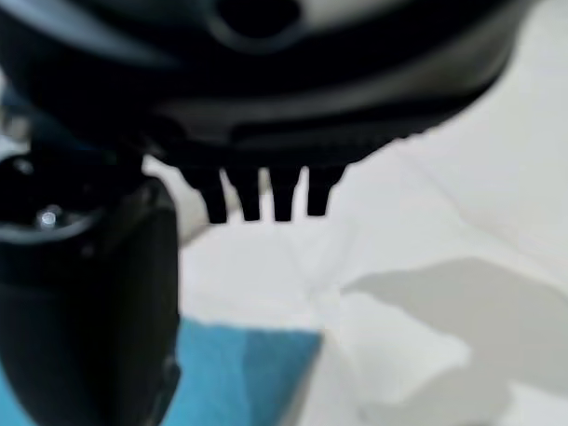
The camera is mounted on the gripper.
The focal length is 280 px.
sensor-to-surface at (128,264) distance (mm) = 71
additional distance the surface at (373,385) beyond the surface at (74,225) (mm) = 205
the surface at (412,229) z distance from camera (mm) = 332
depth at the surface at (480,385) (mm) = 222
nearest pick (the surface at (109,218), the surface at (327,388)) = surface at (109,218)
